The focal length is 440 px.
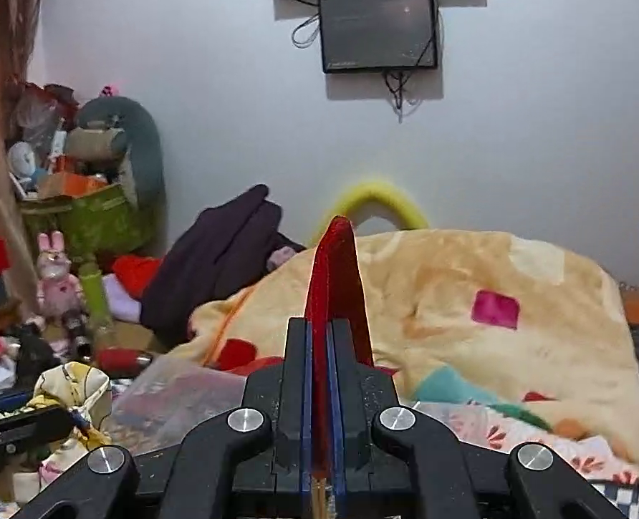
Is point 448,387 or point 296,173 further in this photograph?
point 296,173

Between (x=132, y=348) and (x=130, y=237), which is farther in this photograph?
(x=130, y=237)

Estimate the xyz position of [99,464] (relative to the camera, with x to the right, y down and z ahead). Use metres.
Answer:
(-0.040, 0.039, 0.068)

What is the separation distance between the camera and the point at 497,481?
0.070m

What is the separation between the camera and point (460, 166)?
58.39 inches

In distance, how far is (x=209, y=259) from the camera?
948 millimetres

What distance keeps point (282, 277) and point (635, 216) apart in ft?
4.381

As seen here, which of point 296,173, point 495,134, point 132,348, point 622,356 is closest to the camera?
point 622,356

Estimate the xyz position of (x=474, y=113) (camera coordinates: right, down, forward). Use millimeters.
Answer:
(535, -493, 1397)

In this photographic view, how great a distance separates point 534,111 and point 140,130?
152.9 centimetres

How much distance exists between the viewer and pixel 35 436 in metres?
0.164

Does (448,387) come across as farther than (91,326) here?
No

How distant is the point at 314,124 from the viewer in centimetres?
158.2

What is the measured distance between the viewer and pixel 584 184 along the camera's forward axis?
136.4cm

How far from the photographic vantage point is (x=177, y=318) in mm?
896

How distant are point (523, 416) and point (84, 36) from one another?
2.220 m

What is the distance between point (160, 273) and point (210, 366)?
0.343 m

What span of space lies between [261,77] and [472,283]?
119.0cm

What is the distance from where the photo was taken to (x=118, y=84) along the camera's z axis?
1.747m

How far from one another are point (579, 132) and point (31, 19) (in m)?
2.512

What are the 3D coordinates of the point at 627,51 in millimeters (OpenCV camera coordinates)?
(1074, -691, 1128)

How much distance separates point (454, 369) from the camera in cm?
56.5

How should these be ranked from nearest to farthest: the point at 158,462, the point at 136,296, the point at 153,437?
the point at 158,462
the point at 153,437
the point at 136,296
